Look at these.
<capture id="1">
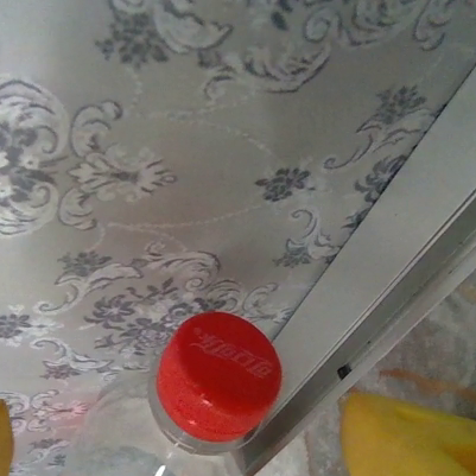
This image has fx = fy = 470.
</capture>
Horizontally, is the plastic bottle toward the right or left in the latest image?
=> Left
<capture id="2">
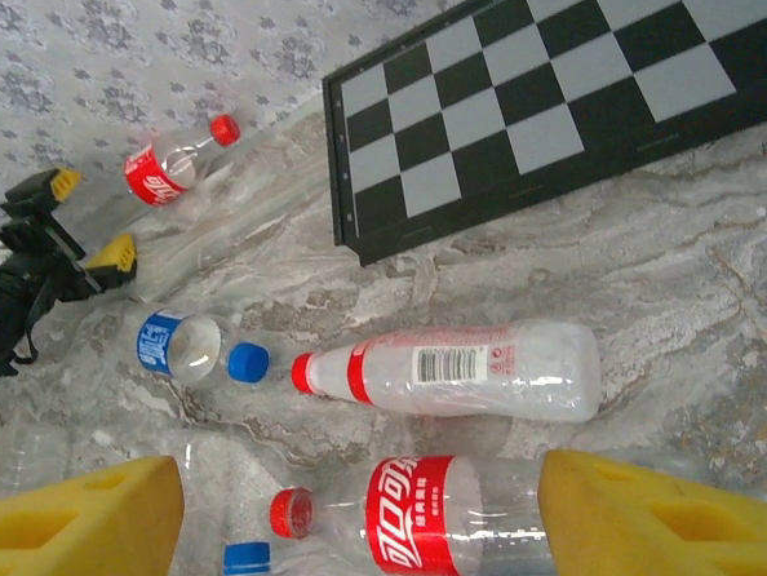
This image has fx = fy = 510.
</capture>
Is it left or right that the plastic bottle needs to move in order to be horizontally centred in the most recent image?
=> Left
